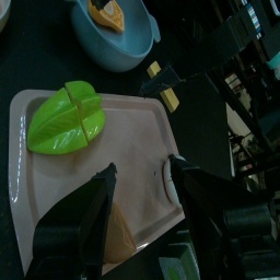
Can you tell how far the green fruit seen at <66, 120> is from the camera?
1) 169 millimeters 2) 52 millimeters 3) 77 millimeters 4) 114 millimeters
1)
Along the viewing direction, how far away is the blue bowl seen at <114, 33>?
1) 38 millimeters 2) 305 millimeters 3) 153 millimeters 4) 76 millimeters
2)
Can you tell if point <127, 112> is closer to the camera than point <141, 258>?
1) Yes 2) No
2)
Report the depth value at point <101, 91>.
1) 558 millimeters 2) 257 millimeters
2)
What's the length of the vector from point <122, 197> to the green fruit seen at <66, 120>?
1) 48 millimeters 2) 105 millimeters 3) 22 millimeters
2)
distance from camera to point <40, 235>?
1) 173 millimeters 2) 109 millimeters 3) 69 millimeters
3)
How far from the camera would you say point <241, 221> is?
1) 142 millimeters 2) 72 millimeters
2)
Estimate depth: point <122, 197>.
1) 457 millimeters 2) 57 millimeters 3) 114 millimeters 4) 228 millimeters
4)
